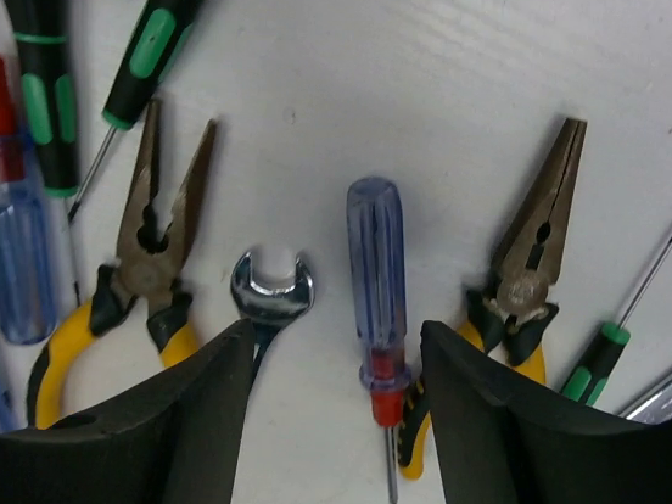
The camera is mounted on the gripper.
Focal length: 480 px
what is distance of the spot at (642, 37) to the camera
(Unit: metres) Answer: 0.139 metres or so.
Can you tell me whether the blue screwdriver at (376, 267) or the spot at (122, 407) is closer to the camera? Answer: The spot at (122, 407) is nearer the lens.
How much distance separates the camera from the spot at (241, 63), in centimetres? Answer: That's 14.6 centimetres.
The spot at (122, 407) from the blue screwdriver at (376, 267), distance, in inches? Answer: Somewhere around 3.8 inches.
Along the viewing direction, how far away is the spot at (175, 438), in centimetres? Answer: Roughly 7.6 centimetres from the viewpoint.
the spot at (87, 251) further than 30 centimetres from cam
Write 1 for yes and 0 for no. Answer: 0
